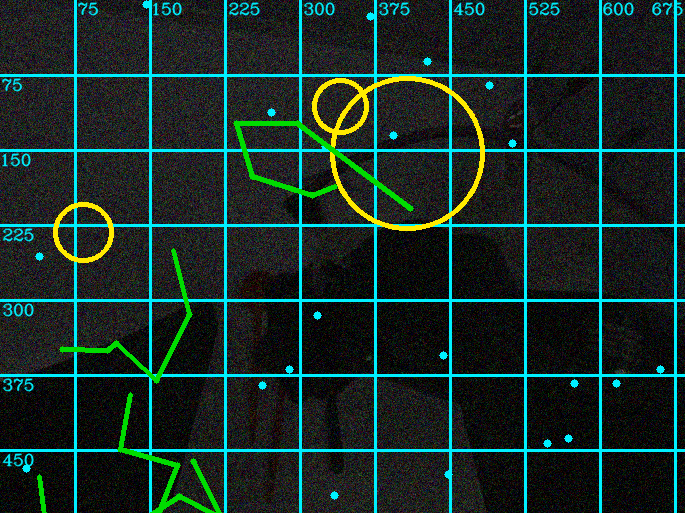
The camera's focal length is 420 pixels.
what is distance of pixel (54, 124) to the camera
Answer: 42.7 centimetres.
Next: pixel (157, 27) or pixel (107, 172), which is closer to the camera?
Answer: I'd say pixel (107, 172).
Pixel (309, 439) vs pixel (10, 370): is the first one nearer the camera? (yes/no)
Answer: no
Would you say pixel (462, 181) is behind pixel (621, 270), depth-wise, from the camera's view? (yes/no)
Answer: no
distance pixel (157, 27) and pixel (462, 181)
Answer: Somewhere around 47.9 centimetres.
